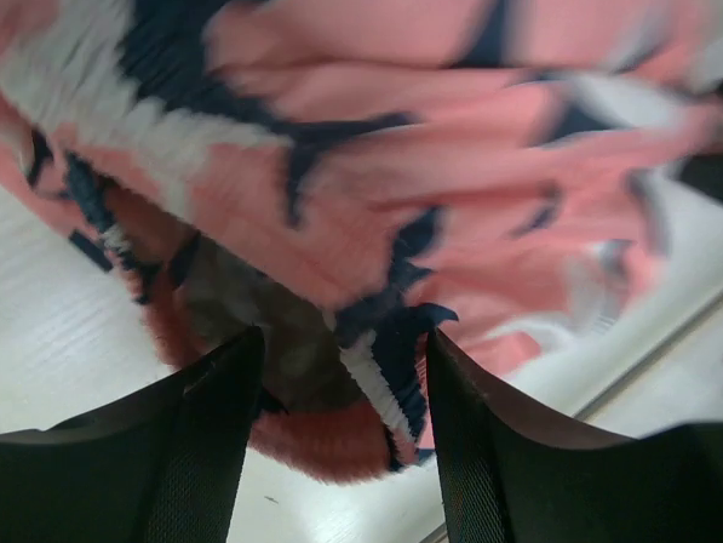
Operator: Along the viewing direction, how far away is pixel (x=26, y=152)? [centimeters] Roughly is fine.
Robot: 12 cm
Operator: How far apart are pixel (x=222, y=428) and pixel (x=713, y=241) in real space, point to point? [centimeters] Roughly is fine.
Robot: 41 cm
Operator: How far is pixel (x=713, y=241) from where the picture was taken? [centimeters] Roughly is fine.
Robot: 37 cm
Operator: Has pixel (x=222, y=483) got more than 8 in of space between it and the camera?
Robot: Nope
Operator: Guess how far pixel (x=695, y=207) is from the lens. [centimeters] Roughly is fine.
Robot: 33 cm
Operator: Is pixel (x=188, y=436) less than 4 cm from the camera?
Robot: Nope
